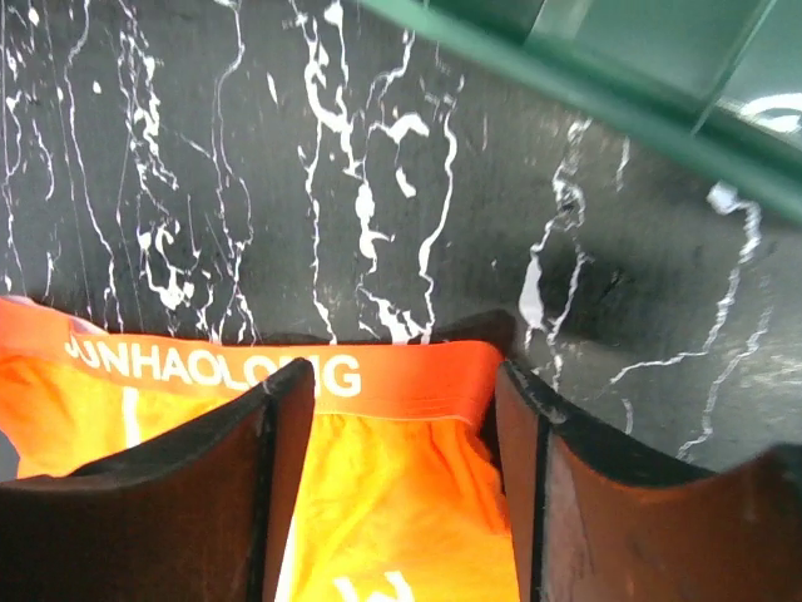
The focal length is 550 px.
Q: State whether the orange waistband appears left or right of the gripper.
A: The orange waistband? left.
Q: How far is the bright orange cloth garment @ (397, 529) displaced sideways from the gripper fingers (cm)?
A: 0.6 centimeters to the left.
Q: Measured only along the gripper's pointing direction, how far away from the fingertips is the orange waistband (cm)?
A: Looks like 3.9 centimeters.
